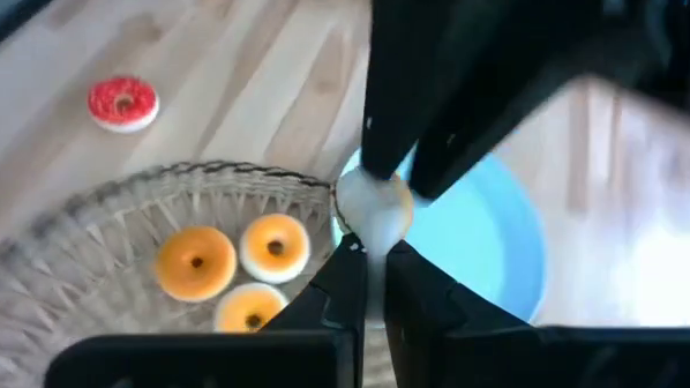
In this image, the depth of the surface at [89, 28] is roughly 320mm.
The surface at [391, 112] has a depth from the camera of 89mm.
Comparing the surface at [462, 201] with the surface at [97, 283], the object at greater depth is the surface at [462, 201].
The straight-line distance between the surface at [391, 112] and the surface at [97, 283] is 241mm.
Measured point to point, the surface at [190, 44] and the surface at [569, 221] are 390mm apart.
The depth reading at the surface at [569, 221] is 359mm.
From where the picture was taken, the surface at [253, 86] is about 336mm away.
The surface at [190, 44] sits 339mm from the camera.
